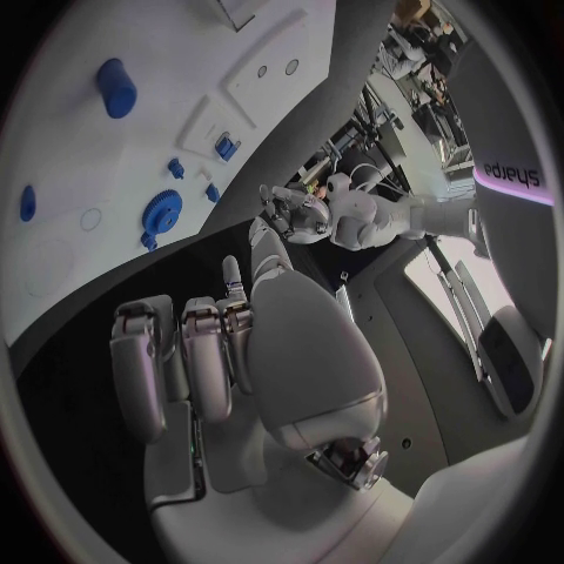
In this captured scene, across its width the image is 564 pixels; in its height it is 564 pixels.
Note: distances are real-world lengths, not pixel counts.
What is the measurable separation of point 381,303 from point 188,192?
2.656 m

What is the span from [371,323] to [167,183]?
98.73 inches

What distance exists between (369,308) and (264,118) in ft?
8.645

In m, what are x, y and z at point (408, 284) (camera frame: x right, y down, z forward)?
(1.974, 0.036, 1.909)

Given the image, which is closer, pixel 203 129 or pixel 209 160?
pixel 203 129

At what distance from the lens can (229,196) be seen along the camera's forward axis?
1.159ft

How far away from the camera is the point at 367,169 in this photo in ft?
4.253

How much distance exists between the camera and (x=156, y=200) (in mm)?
149

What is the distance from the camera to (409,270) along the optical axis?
1957mm

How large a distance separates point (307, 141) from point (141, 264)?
53.0 centimetres

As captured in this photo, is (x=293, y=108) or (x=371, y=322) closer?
(x=293, y=108)

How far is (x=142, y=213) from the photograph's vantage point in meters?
0.146

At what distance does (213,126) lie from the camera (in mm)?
135

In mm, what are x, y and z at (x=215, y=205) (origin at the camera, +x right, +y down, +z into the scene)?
(-133, -132, 306)

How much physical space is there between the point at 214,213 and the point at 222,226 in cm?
11.7

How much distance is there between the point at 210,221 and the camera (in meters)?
0.368

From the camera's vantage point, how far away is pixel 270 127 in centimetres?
23.3

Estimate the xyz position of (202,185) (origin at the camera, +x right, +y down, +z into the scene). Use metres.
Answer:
(-0.122, -0.126, 0.220)

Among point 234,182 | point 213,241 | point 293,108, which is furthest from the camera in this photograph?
point 213,241

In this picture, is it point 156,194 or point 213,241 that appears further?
point 213,241

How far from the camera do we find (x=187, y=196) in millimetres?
209

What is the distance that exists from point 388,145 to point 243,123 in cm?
170.0

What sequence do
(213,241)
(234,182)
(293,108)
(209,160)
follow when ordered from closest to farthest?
(209,160) < (293,108) < (234,182) < (213,241)
